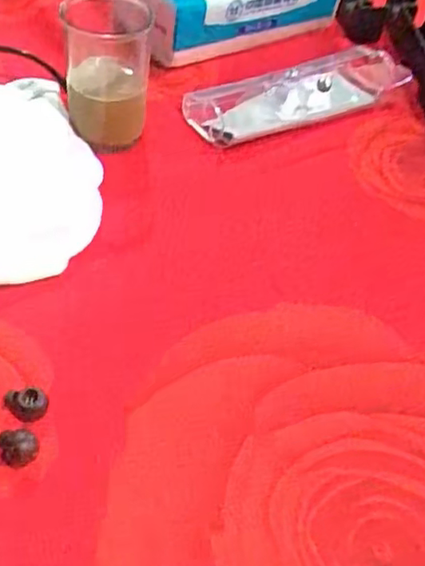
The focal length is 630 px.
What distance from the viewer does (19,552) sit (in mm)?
246

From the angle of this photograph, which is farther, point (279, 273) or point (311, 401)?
point (279, 273)

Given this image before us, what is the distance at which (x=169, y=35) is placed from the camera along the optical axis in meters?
0.463

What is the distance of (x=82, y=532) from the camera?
25.5 centimetres

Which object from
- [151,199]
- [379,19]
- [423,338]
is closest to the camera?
[423,338]

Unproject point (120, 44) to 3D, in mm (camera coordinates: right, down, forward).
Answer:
(-54, -137, 379)

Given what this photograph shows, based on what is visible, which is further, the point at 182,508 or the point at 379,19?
the point at 379,19

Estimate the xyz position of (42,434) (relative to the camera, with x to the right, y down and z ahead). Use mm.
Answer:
(-79, 70, 280)

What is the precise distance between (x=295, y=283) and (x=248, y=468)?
117mm

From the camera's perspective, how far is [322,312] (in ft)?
1.129

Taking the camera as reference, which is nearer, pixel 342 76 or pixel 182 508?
pixel 182 508

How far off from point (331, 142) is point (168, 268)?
0.160m

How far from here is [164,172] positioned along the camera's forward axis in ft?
1.314

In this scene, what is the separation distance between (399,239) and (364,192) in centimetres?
4.3

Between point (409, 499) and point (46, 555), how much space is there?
0.526ft

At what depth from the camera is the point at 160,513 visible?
0.265m

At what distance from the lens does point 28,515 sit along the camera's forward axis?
10.08 inches

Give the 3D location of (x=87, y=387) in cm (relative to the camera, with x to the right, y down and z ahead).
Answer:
(-6.0, 5.1, 29.7)

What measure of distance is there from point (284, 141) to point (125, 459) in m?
0.246

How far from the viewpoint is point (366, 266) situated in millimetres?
368

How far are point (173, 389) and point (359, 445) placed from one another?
92 millimetres

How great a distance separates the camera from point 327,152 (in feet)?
1.421

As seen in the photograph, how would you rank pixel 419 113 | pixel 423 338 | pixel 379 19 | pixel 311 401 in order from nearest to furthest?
pixel 311 401, pixel 423 338, pixel 419 113, pixel 379 19
